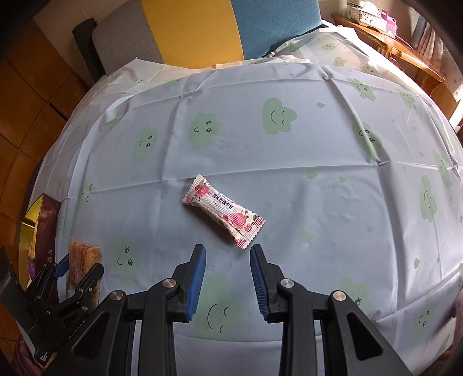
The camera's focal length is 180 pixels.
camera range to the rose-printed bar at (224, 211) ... 0.160 m
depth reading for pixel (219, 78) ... 0.258 m
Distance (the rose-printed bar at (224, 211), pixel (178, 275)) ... 0.084 m
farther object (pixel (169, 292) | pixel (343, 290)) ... Pixel (343, 290)
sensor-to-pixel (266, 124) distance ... 0.202 m
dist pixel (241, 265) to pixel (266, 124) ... 0.165 m
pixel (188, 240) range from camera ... 0.171 m
